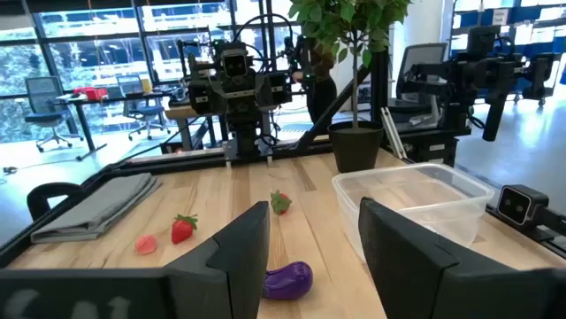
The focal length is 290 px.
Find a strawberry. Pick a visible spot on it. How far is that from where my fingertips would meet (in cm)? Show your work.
Where the fingertips would meet: at (312, 212), depth ≈ 11.0 cm
Strawberry: at (186, 221), depth ≈ 44.0 cm
Forward = object depth - fingertip depth = 44.0 - 11.0 = 33.0 cm
Right of the fingertips ≈ -16.4 cm
Down from the fingertips ≈ 7.2 cm
Distance = √(forward² + right² + down²) = √(33.0² + (-16.4)² + 7.2²) = 37.5 cm
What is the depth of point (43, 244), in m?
0.460
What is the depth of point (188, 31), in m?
4.161
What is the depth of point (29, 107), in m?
4.023
